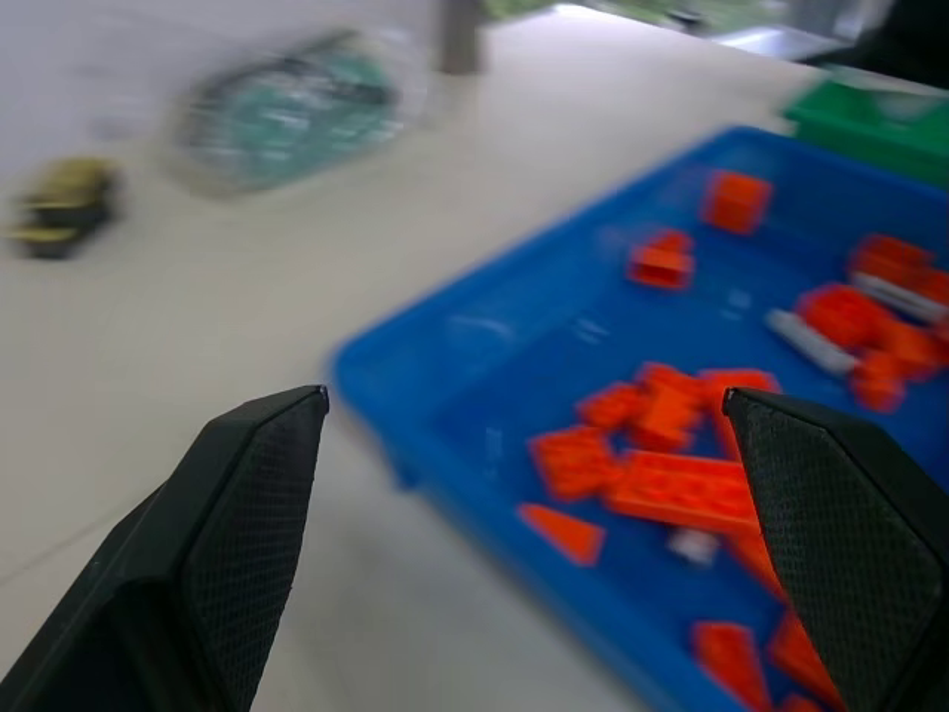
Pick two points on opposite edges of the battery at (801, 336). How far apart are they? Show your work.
Actual size ≈ 5.4 cm
Endpoints: (768, 312), (850, 372)
Size in the image = √((850 − 768)² + (372 − 312)²) = 102 px
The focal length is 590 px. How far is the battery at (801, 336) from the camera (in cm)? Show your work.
Depth = focal length × actual size ÷ size in the image = 590 × 5.4 ÷ 102 = 31.2 cm
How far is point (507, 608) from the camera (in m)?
0.212
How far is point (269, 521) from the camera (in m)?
0.075
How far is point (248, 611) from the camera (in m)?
0.068
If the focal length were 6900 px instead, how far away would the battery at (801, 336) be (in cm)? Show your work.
Depth = focal length × actual size ÷ size in the image = 6900 × 5.4 ÷ 102 = 365.3 cm
